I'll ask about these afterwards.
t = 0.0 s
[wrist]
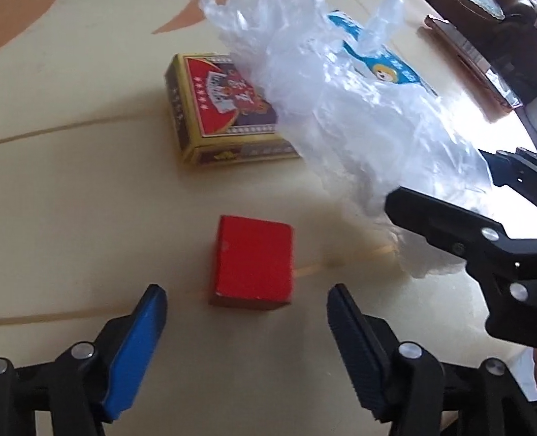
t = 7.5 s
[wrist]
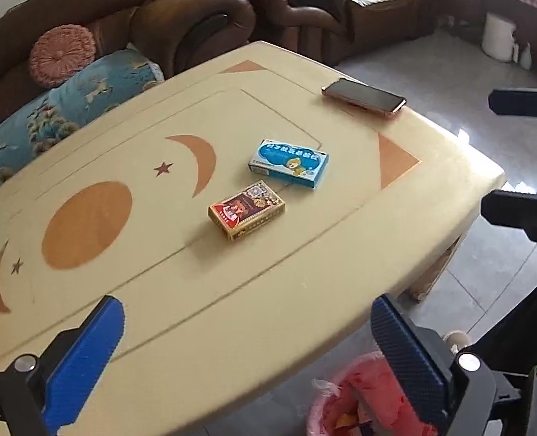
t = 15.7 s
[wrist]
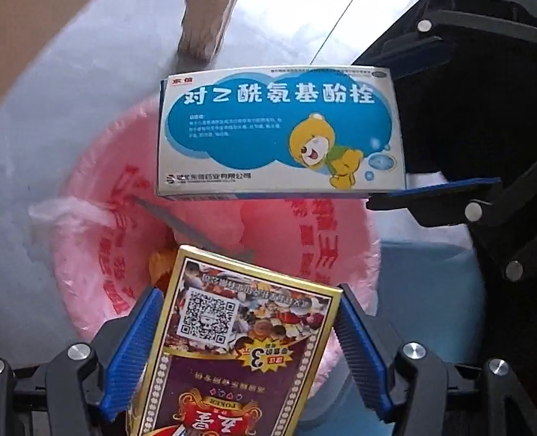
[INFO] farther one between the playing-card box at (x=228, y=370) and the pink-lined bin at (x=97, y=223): the pink-lined bin
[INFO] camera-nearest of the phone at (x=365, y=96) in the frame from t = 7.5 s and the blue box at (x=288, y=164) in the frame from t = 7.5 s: the blue box
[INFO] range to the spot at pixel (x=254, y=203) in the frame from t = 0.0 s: 6.0 inches
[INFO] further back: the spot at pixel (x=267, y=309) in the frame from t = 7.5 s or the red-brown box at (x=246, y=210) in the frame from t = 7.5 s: the red-brown box at (x=246, y=210) in the frame from t = 7.5 s
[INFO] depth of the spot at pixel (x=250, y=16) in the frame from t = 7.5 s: 44.4 inches
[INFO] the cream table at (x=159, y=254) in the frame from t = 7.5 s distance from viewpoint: 16.9 inches
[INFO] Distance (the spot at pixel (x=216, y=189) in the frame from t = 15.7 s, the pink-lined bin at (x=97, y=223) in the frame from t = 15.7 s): 5.7 inches
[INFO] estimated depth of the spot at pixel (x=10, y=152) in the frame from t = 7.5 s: 35.9 inches
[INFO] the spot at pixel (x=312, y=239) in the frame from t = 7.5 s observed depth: 16.1 inches
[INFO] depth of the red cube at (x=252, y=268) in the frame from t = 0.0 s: 4.3 inches
